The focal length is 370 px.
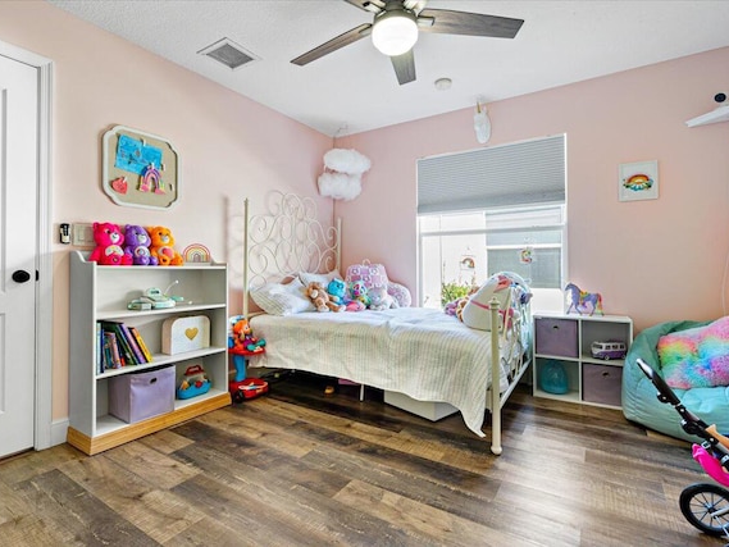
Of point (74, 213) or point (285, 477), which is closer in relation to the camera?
point (285, 477)

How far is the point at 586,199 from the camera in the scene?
3.04 meters

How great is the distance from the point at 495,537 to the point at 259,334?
2.09 meters

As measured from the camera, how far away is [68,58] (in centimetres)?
208

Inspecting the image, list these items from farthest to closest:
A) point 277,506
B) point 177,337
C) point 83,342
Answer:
point 177,337 > point 83,342 > point 277,506

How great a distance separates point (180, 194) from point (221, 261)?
0.60 m

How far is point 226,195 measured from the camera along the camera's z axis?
300 cm

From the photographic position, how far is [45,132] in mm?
1985

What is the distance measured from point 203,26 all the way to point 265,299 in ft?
6.26

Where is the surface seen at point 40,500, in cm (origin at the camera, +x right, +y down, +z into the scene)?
(-137, 96, 152)

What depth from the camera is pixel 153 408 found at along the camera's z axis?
2.18m

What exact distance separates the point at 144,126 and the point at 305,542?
259 centimetres

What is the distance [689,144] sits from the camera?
107 inches

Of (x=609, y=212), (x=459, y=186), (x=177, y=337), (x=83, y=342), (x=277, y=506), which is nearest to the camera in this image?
(x=277, y=506)

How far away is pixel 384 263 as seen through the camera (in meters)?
3.94

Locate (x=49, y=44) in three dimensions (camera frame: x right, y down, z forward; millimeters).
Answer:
(-1767, -1284, 2009)

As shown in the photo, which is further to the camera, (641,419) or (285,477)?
(641,419)

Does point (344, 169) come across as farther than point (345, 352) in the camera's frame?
Yes

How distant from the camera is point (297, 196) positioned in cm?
375

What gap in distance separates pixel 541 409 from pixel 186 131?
10.6 feet

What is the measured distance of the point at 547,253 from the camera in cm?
324

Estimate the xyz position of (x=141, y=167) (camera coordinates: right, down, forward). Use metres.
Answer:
(-1.49, -0.71, 2.42)

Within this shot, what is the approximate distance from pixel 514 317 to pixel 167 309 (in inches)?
86.3
